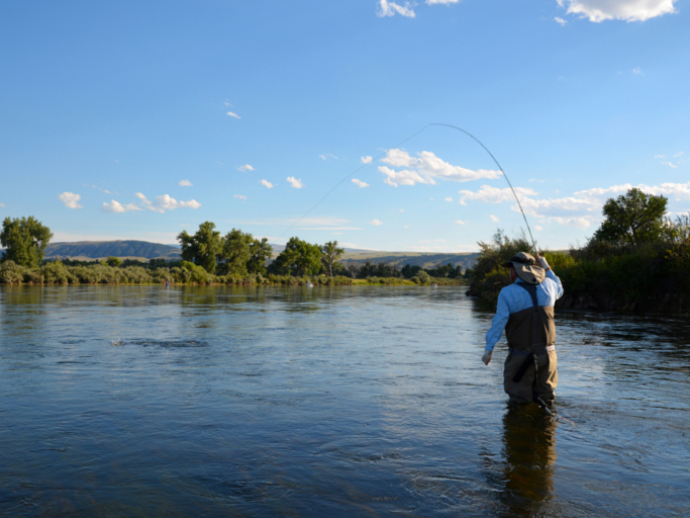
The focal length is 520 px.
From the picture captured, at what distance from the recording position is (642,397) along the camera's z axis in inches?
325

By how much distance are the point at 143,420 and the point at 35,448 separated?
1.35 metres

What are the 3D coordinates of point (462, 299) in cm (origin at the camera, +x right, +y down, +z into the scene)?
(1013, 354, 4488)

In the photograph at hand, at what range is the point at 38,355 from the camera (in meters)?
12.0

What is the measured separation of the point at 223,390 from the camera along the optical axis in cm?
873

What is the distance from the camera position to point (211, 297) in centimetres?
4255

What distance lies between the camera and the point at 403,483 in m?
4.73

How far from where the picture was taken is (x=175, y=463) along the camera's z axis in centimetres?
522

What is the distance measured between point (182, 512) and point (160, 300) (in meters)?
32.9

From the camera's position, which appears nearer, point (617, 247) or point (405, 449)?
point (405, 449)

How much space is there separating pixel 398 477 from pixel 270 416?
105 inches

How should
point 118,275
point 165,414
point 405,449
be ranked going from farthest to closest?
point 118,275 > point 165,414 > point 405,449

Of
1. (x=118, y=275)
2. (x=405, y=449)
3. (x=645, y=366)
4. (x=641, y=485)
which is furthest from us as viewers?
(x=118, y=275)

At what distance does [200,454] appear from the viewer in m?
5.49

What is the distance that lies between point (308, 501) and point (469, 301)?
126 ft

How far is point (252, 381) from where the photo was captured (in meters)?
9.45

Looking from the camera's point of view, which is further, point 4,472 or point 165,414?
point 165,414

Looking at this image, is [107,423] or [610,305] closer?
[107,423]

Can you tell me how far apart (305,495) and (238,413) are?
9.68ft

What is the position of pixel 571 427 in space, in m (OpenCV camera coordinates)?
(2.84, 2.11, 6.49)

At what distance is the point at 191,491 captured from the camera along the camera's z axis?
14.9ft

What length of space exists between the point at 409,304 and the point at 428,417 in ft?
104

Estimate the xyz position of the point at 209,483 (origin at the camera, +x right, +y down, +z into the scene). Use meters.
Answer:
(-1.22, 2.01, 4.72)
